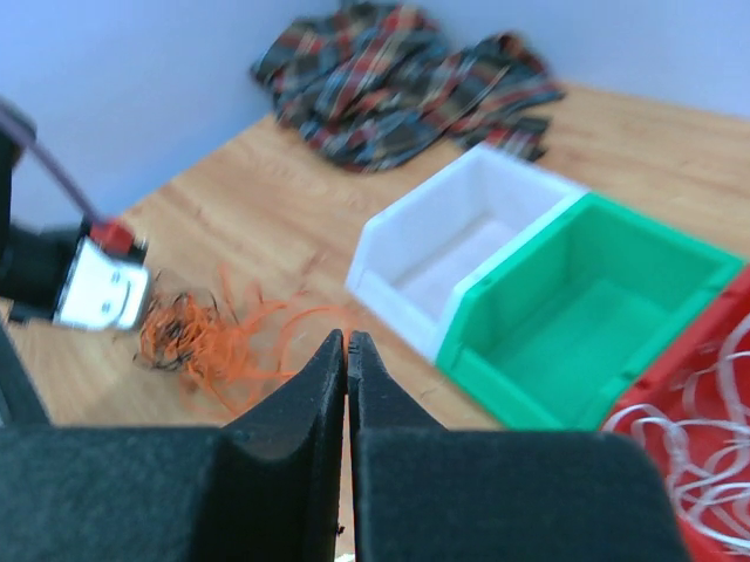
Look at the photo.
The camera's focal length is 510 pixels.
If the gripper is at the image centre, which way, right or left, must it move in the image to get away from the green plastic bin at (578, 310)?
(a) left
(b) right
Answer: (a)
Starting from the centre of the picture, which direction leads away from the green plastic bin at (578, 310), left or right?
(a) right
(b) left
Answer: (b)
